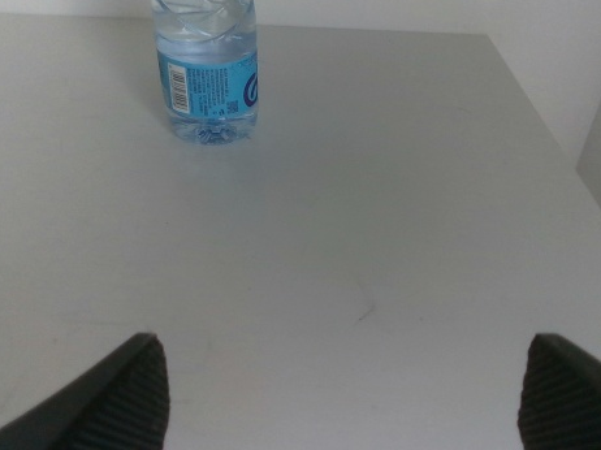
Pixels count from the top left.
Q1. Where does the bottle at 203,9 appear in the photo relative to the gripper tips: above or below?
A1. above

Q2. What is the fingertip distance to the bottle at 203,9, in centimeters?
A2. approximately 30.3 centimeters

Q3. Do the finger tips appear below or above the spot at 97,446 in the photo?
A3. above

